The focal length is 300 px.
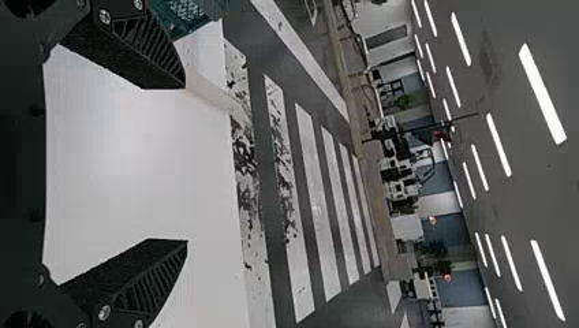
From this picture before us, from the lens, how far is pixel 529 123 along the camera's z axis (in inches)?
161.90

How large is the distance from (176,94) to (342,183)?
14.178ft

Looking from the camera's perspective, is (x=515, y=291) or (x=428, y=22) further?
(x=428, y=22)

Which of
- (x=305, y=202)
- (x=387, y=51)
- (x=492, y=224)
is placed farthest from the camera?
(x=387, y=51)

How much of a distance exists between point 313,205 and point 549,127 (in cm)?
292.5

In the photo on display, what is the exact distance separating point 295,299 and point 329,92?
4072mm

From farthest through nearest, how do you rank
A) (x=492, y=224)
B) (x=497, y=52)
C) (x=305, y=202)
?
(x=492, y=224), (x=497, y=52), (x=305, y=202)

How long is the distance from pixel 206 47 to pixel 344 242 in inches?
146.44

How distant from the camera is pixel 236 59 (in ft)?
8.264

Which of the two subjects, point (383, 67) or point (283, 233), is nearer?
point (283, 233)

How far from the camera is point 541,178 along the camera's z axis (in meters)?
4.152

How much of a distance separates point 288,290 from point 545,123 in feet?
12.173

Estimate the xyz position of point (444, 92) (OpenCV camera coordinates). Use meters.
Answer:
(5.007, -2.348, 9.834)

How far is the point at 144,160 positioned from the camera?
1.539ft

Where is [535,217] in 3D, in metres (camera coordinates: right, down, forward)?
(3.881, 0.888, 4.719)

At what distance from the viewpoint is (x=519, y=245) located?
19.817 feet

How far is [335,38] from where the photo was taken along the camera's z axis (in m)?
7.311

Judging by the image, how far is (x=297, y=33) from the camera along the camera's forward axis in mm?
4520

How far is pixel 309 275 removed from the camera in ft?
9.107

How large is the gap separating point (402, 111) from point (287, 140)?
1387.4cm

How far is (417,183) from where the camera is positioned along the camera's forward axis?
31.628 ft

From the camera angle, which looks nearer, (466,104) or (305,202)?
(305,202)

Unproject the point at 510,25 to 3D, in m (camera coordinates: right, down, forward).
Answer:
(2.896, -1.845, 3.944)
